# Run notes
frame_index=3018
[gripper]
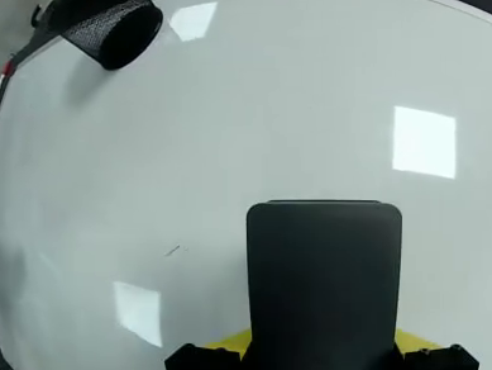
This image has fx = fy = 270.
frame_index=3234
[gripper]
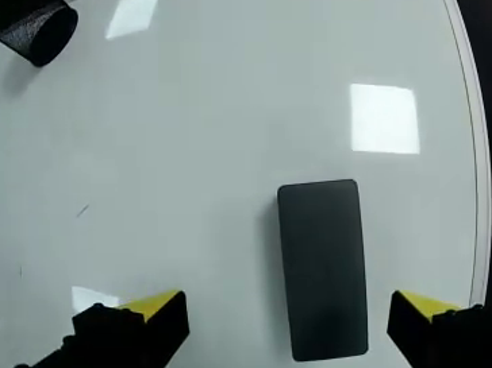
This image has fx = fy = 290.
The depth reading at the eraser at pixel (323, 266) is 15 centimetres.
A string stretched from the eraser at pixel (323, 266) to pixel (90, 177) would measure 20 centimetres.
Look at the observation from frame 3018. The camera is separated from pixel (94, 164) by 23 centimetres.
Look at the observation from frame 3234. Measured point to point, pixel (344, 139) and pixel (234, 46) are 12 centimetres apart.
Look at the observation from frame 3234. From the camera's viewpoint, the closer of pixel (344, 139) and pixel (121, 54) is pixel (344, 139).
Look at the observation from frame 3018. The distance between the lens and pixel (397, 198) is 15 centimetres.
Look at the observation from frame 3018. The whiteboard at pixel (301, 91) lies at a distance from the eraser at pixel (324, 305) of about 15 centimetres.
